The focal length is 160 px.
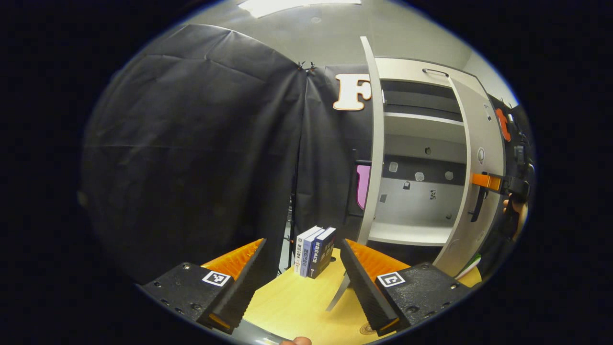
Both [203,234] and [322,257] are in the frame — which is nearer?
[203,234]

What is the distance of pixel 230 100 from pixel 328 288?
905 millimetres

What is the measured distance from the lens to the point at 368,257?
0.099m

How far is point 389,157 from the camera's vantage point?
62.8 centimetres

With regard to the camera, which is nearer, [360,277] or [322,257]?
[360,277]

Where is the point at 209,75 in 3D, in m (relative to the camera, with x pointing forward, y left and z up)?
(0.345, 0.345, 0.397)

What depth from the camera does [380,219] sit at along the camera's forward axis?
22.75 inches

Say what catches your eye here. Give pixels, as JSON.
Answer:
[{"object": "yellow table", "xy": [297, 302]}, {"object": "round coaster", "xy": [368, 328]}]

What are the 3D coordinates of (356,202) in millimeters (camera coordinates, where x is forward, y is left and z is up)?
(771, -262, -164)

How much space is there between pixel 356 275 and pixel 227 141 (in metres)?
0.573

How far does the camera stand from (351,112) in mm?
743

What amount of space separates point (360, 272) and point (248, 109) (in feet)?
2.138

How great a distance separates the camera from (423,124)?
1.307ft

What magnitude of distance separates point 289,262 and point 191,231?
796 mm

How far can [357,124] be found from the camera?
0.734m

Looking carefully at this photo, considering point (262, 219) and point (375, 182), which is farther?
point (262, 219)

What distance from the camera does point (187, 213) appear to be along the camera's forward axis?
396 mm

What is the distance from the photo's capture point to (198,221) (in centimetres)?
43.2
